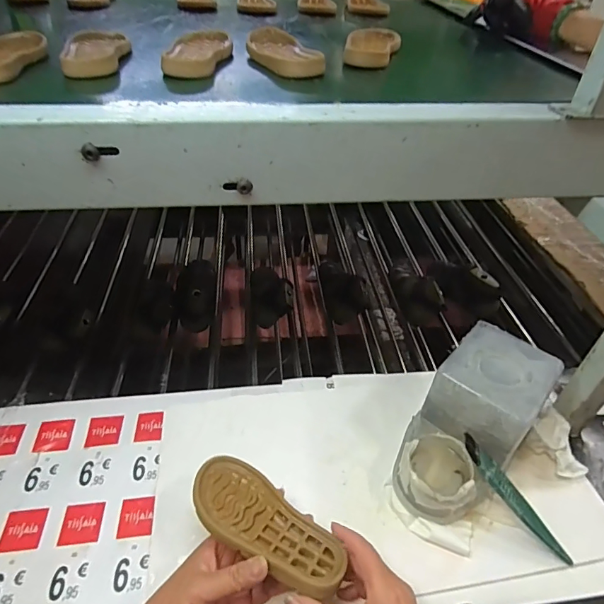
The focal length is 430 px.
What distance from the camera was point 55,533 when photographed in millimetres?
430

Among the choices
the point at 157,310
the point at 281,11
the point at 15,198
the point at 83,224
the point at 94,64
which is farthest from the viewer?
the point at 83,224

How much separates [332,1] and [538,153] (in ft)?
2.156

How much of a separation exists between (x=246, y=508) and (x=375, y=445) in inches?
7.17

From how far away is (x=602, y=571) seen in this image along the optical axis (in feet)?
1.335

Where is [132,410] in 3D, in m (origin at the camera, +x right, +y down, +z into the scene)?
(-0.211, 0.136, 0.535)

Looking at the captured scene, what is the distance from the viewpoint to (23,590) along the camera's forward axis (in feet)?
1.296

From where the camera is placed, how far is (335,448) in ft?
1.653

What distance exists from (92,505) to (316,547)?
0.248 metres

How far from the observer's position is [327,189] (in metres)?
0.398

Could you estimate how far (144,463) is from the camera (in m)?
0.484

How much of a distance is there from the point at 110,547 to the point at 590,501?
502mm

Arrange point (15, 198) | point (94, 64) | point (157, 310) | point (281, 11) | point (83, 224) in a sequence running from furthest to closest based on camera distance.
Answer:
point (83, 224) > point (281, 11) > point (157, 310) > point (94, 64) > point (15, 198)

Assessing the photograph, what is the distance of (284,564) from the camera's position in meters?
0.340

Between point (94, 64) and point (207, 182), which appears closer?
point (207, 182)

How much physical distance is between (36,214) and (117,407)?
65.2 cm

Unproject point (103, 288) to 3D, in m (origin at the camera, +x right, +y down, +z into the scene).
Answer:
(-0.369, -0.026, 0.797)

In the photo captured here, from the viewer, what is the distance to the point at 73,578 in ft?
1.316

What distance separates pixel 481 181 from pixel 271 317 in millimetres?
411

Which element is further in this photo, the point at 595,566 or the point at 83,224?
the point at 83,224

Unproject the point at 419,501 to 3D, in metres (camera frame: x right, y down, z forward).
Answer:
(0.118, 0.200, 0.430)

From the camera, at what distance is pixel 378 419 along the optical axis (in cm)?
53.3
